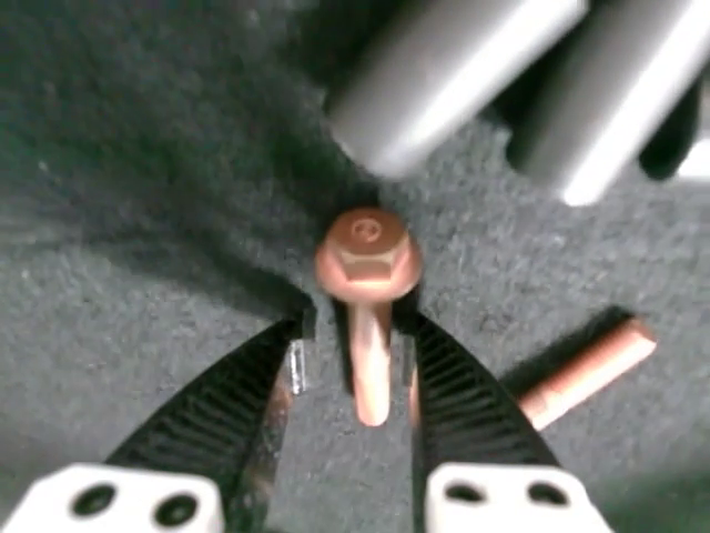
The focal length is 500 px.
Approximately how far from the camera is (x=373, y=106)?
0.07 metres

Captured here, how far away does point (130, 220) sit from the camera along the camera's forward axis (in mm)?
106

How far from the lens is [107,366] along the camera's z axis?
0.14 meters

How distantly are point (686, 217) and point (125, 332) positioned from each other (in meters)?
0.13

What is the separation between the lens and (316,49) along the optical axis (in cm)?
8.0

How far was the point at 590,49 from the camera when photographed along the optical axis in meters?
0.07

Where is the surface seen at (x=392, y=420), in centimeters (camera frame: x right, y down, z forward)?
(1.4, 4.9, 15.6)

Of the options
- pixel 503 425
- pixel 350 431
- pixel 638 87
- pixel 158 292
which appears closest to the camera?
pixel 638 87

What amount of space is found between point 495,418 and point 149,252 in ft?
0.26

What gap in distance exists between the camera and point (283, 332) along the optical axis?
11.9 cm

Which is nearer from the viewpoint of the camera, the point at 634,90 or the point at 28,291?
the point at 634,90

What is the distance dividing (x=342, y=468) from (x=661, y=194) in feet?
0.44

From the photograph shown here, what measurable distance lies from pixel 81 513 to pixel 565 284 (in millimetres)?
100

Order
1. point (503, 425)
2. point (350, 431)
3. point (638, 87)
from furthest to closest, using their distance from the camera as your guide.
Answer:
1. point (350, 431)
2. point (503, 425)
3. point (638, 87)

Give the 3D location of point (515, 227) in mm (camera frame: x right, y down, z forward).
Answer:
(34, -7, 102)

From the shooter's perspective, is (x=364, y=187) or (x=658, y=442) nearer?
(x=364, y=187)

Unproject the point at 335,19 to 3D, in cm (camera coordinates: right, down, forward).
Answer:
(-0.2, -3.7, 7.7)

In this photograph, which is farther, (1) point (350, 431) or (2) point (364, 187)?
(1) point (350, 431)

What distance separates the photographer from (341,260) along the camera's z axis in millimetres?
98

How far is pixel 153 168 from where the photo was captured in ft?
0.32

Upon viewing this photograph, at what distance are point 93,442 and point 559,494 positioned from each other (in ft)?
0.52

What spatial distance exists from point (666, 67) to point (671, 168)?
0.02m

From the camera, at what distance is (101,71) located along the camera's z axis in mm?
85
